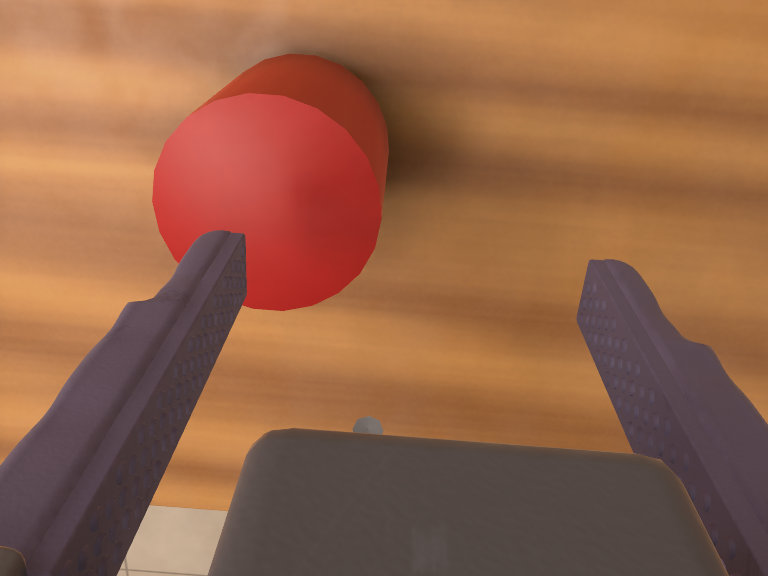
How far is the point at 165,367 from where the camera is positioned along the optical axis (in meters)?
0.113

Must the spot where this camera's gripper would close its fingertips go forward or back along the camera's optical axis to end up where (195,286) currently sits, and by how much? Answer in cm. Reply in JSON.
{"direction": "back", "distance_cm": 3.1}

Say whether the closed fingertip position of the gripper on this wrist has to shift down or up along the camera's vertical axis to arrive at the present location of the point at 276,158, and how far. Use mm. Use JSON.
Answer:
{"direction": "up", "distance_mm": 34}

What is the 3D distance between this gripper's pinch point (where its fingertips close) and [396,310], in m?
0.149

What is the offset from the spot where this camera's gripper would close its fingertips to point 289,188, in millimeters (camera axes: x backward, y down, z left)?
(-34, -26, 35)

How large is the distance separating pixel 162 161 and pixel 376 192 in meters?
0.064

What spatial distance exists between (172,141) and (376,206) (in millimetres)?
62

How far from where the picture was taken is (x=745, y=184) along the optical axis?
0.933 feet

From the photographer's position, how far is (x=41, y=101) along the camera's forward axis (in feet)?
0.917

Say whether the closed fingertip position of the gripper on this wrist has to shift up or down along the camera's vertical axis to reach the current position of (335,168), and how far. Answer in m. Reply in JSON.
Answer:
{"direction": "up", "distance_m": 0.032}

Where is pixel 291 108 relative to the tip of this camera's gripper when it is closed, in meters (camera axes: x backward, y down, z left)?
(-0.028, -0.048, 0.033)

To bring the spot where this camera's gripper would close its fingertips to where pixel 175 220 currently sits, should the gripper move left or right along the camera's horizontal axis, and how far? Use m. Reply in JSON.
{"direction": "left", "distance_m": 0.071}

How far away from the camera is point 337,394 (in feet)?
1.111

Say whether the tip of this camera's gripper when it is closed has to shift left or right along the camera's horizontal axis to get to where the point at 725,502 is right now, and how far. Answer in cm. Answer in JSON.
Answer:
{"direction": "right", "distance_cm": 3.8}

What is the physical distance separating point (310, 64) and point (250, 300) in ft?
0.286

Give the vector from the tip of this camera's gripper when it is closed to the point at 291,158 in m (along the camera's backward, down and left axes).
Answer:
(-0.031, -0.034, 0.034)

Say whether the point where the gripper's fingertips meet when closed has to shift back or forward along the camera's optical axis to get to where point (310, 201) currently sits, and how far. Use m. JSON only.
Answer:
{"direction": "forward", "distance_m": 0.036}

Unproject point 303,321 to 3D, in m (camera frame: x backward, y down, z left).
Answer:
(-0.321, 0.015, 0.037)

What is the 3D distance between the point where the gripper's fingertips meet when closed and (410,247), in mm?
135

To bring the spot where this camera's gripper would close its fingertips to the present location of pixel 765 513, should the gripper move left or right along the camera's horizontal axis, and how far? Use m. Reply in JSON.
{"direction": "right", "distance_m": 0.042}
